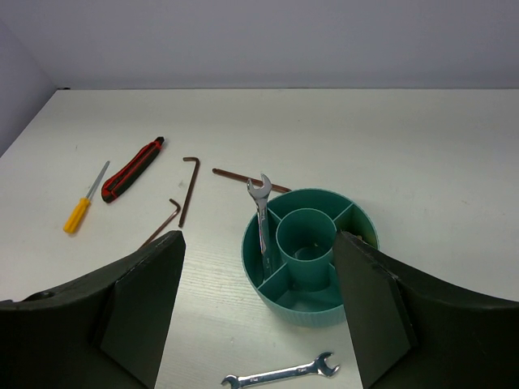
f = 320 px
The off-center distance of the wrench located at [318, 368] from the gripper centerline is 0.069 metres right.
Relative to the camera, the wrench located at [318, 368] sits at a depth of 0.355 metres.
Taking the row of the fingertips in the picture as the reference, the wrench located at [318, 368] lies below it.
